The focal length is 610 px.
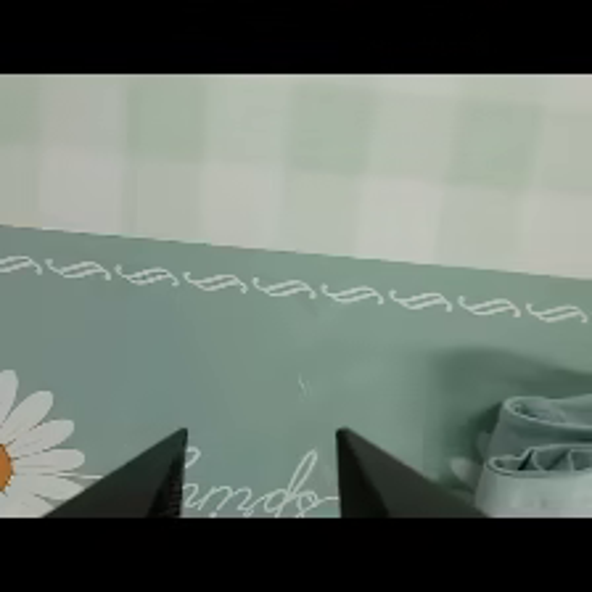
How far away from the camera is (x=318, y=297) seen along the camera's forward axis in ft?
1.077

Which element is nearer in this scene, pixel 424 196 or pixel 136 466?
pixel 136 466

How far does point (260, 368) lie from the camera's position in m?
0.338

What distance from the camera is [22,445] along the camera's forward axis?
0.350 meters

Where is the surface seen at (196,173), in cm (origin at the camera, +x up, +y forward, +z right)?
(8.0, 31.2, -3.1)

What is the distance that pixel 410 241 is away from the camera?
320 mm

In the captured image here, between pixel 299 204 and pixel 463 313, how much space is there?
4.22 inches

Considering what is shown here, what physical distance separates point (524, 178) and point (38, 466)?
1.020ft

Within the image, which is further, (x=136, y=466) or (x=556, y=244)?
(x=556, y=244)

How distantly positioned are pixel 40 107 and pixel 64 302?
0.100 m

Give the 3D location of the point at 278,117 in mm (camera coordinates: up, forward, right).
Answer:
(106, 304, 11)

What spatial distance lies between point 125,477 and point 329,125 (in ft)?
0.717

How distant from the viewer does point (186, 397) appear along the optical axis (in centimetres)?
34.3

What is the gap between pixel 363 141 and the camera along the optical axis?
0.307 m

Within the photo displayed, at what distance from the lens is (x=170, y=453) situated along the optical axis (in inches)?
6.74

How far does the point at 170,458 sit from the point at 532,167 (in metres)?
0.247

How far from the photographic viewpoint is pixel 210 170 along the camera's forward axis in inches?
12.26

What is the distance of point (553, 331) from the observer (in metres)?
0.332

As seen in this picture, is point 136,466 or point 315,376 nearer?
point 136,466

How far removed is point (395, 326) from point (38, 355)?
19.8 centimetres

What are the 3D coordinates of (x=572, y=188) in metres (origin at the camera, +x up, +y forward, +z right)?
(0.072, 0.312, 0.162)
